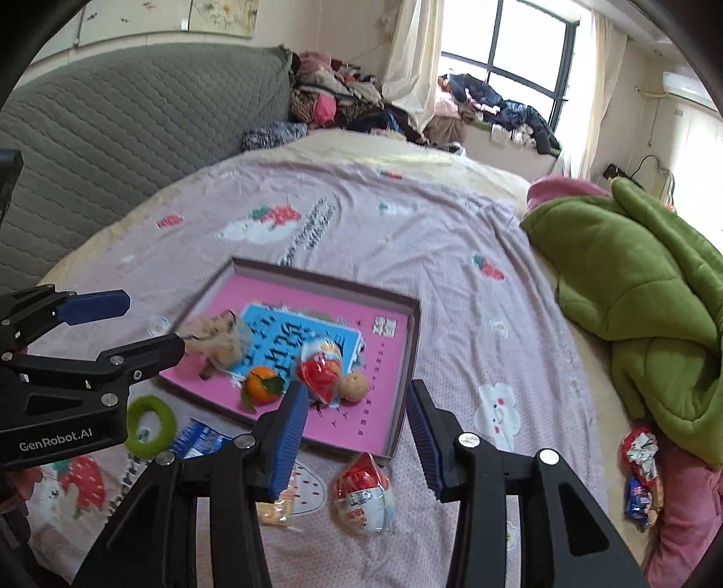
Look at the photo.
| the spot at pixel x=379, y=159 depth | 97.6cm. |
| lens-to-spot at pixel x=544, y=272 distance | 52.5cm. |
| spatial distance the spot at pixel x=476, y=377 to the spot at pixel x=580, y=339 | 28.6cm. |
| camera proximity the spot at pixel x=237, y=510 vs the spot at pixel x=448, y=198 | The spot at pixel x=237, y=510. |
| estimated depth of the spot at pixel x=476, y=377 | 32.6cm. |
